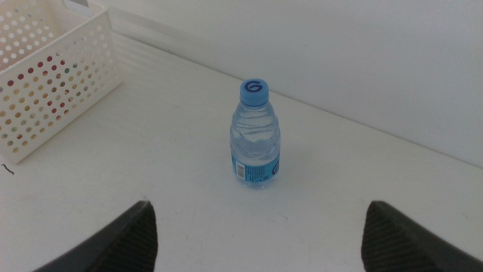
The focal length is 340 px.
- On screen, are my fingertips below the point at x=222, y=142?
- Yes.
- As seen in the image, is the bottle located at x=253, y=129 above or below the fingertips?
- Above.
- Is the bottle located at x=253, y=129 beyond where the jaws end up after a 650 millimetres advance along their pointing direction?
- No.
